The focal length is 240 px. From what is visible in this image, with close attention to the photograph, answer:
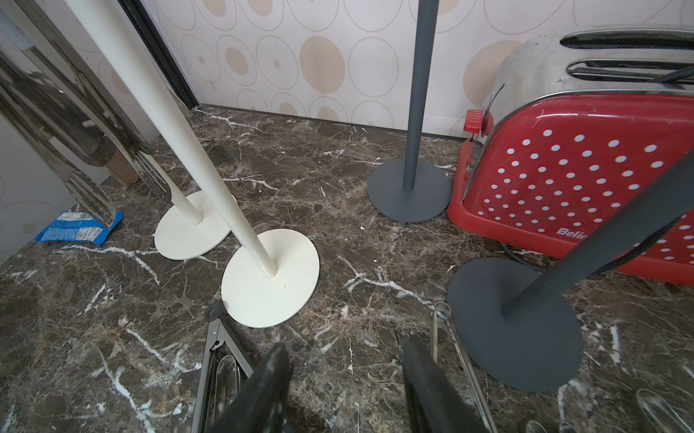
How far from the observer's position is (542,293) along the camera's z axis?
22.0 cm

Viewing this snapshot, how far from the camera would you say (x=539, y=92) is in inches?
8.91

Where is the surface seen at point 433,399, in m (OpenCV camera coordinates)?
(0.024, 0.046, 0.065)

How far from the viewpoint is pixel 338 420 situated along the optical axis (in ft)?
0.803

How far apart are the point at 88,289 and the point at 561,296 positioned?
647mm

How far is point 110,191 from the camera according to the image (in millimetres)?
496

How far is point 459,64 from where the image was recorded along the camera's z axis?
0.428 metres

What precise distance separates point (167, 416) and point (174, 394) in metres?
0.019

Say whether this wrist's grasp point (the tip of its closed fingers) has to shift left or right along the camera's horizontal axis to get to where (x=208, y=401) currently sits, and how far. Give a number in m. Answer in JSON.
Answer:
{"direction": "left", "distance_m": 0.143}

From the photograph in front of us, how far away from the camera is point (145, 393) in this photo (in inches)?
10.88

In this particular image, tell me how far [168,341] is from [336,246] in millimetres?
243

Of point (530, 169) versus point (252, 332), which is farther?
point (252, 332)

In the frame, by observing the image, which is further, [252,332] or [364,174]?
[364,174]

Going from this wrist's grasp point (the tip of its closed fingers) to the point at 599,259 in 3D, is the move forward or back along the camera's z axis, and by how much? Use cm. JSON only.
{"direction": "forward", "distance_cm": 7.4}

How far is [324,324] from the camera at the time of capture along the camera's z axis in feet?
0.985

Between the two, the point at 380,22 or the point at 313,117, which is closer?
the point at 380,22

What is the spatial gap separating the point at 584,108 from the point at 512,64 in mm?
116

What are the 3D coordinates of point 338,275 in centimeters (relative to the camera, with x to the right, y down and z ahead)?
(-0.9, 7.9, 33.6)

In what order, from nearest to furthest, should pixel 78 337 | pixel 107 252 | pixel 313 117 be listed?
pixel 78 337 < pixel 107 252 < pixel 313 117

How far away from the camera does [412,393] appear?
8.2cm

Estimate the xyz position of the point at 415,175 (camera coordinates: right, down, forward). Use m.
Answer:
(0.124, -0.065, 0.427)

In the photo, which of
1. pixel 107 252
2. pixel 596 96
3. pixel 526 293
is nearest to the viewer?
pixel 596 96

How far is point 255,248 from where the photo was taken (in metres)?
0.288

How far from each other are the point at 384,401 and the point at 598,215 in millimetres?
286

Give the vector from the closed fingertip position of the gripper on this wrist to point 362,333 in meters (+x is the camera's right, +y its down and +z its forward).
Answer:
(0.020, 0.082, 0.195)

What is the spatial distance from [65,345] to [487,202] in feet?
1.869

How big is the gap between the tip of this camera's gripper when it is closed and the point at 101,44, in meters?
0.196
